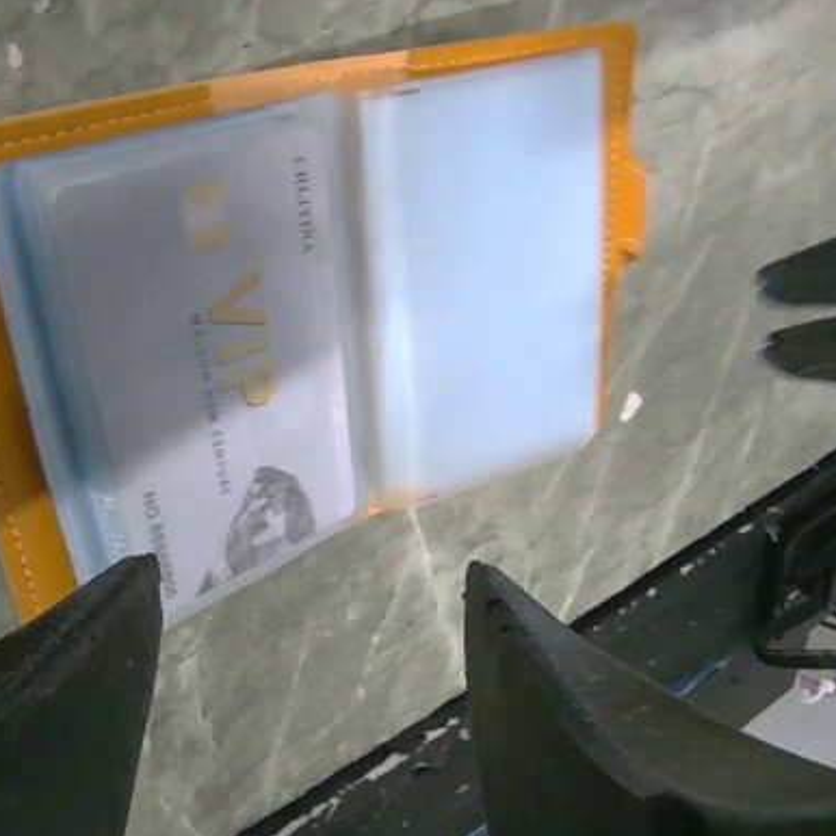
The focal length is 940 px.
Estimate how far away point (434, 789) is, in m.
0.299
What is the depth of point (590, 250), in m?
0.216
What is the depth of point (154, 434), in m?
0.172
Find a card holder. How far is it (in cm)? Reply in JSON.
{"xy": [265, 269], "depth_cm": 17.5}
